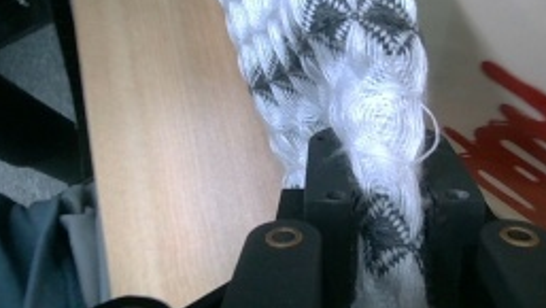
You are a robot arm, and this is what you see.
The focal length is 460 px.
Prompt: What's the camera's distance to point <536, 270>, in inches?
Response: 2

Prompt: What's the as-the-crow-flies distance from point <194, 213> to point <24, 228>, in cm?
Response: 13

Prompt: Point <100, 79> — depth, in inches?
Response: 9

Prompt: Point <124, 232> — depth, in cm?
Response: 20

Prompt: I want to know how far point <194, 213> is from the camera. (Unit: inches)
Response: 7

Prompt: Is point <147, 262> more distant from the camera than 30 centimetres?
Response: No

